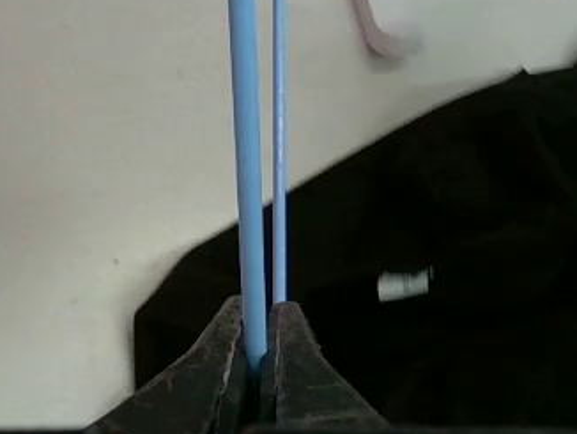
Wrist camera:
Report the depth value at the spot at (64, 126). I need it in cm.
39 cm
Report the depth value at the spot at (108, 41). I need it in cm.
41 cm
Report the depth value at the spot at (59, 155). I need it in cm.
38 cm
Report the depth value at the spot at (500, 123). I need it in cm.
43 cm
